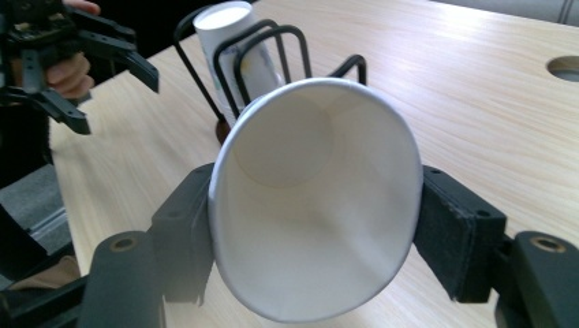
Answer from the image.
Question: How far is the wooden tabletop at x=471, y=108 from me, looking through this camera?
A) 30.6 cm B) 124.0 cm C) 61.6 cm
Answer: A) 30.6 cm

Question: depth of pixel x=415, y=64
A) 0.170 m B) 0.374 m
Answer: B) 0.374 m

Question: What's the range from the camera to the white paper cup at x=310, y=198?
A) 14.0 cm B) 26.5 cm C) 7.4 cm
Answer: A) 14.0 cm

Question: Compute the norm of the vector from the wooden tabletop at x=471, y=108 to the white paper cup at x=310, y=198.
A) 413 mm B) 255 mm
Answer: B) 255 mm

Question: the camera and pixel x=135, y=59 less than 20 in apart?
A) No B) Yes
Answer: B) Yes

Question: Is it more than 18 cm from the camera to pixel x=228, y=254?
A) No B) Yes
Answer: A) No

